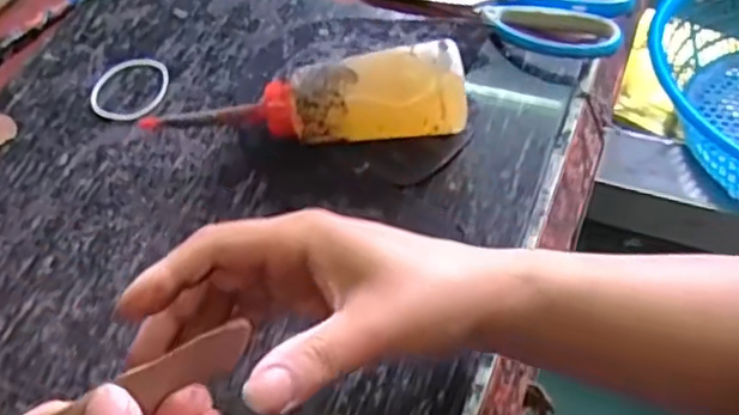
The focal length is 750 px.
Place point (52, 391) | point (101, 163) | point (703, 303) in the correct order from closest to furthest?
1. point (703, 303)
2. point (52, 391)
3. point (101, 163)

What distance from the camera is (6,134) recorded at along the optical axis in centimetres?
47.6

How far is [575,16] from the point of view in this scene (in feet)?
1.616

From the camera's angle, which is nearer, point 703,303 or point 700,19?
point 703,303

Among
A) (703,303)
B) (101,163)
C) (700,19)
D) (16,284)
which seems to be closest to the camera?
(703,303)

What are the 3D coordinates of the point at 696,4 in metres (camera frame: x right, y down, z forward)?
(0.521, -0.325, 1.181)

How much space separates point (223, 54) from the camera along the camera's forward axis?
0.508 metres

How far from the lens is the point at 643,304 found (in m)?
0.319

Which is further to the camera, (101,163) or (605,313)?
(101,163)

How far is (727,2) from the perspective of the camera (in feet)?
3.944

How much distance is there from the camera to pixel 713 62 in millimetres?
1200

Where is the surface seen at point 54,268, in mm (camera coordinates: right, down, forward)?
(-174, 34, 414)

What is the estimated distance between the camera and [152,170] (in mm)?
450

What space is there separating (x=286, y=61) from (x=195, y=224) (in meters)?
0.131

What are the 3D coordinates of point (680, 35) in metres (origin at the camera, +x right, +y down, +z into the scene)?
(0.497, -0.276, 1.184)

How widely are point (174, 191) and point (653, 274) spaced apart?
26.7 centimetres

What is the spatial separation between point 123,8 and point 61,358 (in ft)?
0.911

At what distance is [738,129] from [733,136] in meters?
0.018

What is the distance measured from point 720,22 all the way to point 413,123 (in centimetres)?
103.4

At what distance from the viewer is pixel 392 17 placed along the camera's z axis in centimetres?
51.3

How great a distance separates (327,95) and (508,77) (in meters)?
0.132

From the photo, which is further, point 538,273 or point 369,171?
point 369,171

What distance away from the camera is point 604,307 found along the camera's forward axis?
1.025 ft
